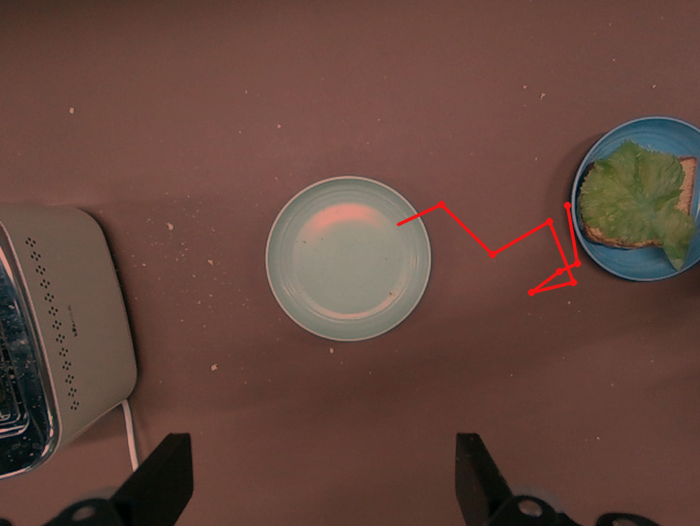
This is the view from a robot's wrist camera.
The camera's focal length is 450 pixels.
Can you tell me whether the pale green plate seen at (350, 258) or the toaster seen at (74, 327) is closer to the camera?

The toaster

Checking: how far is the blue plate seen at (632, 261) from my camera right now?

559 millimetres

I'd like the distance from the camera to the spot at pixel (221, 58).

538 millimetres

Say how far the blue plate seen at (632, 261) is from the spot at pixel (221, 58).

566 millimetres

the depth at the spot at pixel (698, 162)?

553 millimetres

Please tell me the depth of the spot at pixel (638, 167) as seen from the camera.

526 millimetres

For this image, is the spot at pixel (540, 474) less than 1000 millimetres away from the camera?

Yes

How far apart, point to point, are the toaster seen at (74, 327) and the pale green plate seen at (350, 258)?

305 millimetres

